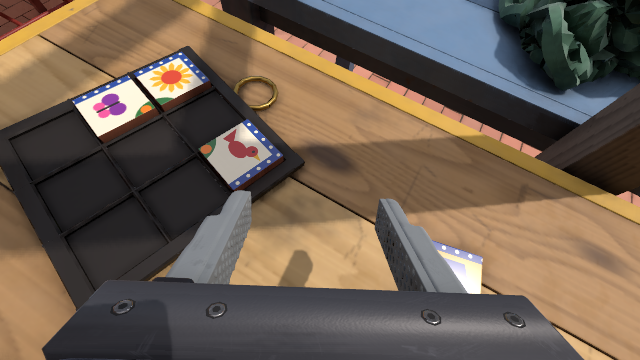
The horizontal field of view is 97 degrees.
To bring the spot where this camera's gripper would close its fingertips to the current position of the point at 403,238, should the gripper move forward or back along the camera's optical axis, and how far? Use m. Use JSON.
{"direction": "back", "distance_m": 0.039}

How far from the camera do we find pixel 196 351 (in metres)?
0.06

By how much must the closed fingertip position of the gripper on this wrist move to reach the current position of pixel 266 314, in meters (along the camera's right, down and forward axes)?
(-0.009, 0.014, -0.098)

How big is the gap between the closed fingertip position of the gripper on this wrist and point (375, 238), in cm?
10.7

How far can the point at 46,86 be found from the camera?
0.29 m

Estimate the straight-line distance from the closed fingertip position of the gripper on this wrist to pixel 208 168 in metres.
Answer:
0.14

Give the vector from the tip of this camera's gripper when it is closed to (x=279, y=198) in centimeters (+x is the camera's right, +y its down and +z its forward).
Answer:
(-3.4, 0.0, 9.7)

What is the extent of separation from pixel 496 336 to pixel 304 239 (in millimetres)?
189

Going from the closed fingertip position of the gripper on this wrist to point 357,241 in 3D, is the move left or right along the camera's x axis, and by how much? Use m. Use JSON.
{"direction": "right", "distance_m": 0.036}

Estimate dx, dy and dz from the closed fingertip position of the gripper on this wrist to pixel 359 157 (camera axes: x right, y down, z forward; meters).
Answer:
(0.043, -0.040, 0.125)

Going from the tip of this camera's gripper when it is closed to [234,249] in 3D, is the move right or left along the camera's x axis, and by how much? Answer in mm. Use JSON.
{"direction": "left", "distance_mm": 34}

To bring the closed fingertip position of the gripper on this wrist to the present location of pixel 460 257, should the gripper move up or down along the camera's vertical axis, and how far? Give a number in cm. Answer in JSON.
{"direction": "down", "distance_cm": 4.7}

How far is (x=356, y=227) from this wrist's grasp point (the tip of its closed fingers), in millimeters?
101

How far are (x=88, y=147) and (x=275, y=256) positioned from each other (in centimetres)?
20.2

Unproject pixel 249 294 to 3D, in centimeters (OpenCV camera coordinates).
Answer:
(-1.7, 2.8, 7.0)

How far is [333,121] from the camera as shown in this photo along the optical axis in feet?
1.00

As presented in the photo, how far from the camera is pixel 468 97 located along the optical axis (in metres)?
0.38

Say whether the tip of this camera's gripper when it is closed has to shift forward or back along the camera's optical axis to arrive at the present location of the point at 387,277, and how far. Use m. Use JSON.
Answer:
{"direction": "forward", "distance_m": 0.073}

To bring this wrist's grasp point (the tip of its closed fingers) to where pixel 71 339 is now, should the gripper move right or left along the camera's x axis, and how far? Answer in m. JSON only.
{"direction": "left", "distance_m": 0.046}
